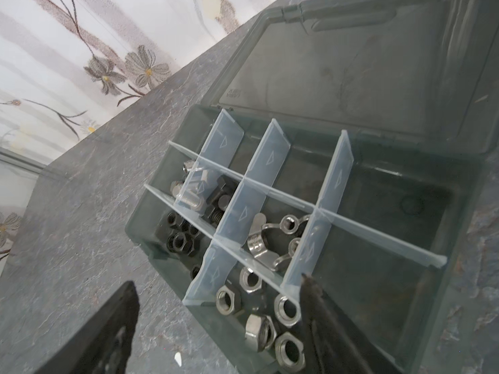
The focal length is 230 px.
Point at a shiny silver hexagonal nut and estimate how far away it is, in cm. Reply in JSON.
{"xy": [228, 296], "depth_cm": 23.6}
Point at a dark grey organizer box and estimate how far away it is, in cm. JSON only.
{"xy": [362, 87], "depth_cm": 24.7}
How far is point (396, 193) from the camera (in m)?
0.190
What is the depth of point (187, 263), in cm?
28.6
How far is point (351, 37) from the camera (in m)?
0.281
